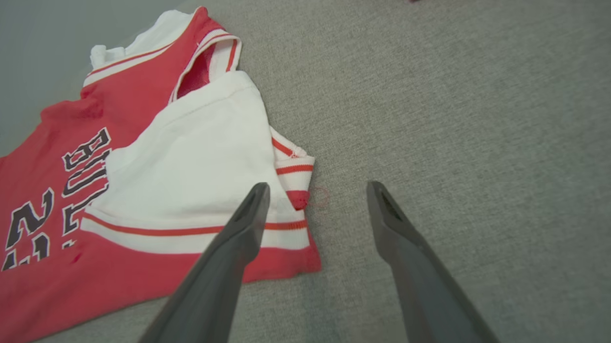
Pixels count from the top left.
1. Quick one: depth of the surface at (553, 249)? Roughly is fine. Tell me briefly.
Close to 9 centimeters.
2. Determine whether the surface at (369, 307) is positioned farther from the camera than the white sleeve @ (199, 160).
no
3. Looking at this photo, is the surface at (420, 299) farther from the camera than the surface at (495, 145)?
no
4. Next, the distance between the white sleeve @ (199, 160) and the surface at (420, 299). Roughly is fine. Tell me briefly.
approx 13 centimeters
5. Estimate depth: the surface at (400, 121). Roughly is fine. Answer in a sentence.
The depth is 13 centimeters.
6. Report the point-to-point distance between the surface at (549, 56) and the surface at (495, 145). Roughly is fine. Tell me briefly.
Looks like 6 centimeters.
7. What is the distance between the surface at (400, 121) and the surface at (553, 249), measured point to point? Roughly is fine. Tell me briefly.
~8 centimeters
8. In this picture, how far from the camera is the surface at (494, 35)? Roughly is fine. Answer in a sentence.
The camera is 13 centimeters from the surface at (494, 35).
